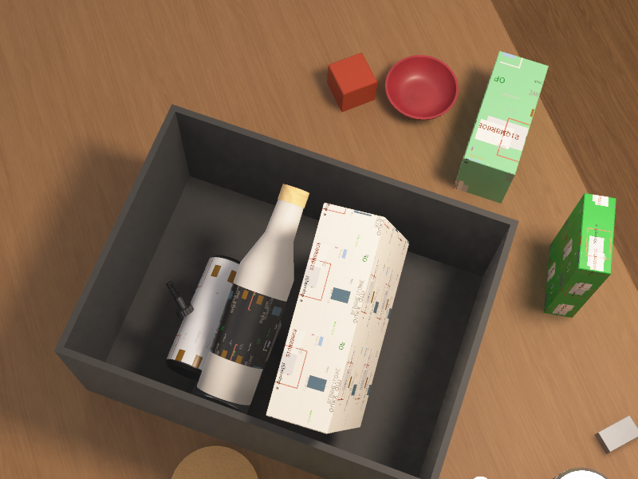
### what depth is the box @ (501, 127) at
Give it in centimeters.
119.6 cm

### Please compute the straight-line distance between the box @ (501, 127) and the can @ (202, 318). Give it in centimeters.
42.6 cm

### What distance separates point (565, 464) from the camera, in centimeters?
113.6 cm

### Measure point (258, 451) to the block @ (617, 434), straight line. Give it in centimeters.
40.8 cm

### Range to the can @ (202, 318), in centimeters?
107.7 cm

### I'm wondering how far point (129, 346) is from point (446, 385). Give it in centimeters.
37.4 cm

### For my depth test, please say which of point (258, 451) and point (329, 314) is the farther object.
point (258, 451)

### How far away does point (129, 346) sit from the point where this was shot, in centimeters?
117.1 cm

